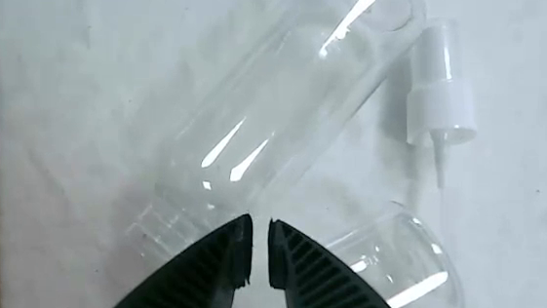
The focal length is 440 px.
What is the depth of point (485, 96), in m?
0.174
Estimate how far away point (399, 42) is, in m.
0.176
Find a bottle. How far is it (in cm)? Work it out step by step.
Pixel: (355, 16)
Edges: (228, 72), (319, 151)
Apparent span = √((319 - 228)² + (151 - 72)²) = 121 px
True span ≈ 4.7 cm
Distance from the camera = focal length · true span / apparent span = 440 · 4.7 / 121 = 17.1 cm
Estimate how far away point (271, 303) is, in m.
0.155
